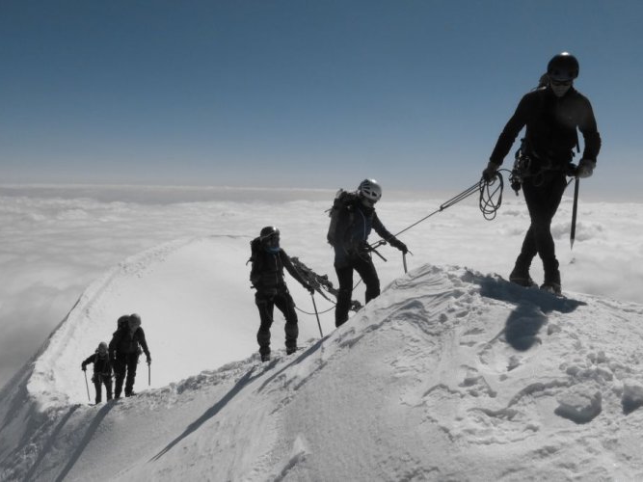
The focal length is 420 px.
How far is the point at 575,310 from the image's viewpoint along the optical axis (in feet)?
14.8

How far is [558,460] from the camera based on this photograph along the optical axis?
7.94ft

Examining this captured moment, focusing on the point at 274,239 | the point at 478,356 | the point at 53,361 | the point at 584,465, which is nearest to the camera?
the point at 584,465

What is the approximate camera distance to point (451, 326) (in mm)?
4196

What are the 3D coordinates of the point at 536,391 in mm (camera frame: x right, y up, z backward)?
(1528, -1074, -3025)

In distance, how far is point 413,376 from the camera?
145 inches

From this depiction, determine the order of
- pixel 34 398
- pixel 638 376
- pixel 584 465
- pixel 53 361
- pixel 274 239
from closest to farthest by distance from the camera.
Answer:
pixel 584 465 < pixel 638 376 < pixel 274 239 < pixel 34 398 < pixel 53 361

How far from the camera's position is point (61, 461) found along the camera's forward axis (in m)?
8.38

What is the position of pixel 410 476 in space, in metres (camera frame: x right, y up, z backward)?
(0.58, -1.54, -2.77)

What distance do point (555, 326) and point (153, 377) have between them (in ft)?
76.0

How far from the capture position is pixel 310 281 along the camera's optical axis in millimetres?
10075

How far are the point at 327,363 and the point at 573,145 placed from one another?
383cm

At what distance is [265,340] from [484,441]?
5868 millimetres

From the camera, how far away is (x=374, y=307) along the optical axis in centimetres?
521

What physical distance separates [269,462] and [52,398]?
35.9ft

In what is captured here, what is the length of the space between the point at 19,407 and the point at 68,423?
435 centimetres

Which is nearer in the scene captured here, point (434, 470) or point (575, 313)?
point (434, 470)

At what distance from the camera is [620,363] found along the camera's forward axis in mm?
3141

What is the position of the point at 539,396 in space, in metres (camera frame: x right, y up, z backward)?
(1.53, -1.09, -2.98)

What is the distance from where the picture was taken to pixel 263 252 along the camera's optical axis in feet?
26.9

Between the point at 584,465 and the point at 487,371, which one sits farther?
the point at 487,371

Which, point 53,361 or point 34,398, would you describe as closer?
point 34,398

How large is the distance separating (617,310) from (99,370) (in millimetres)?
13368
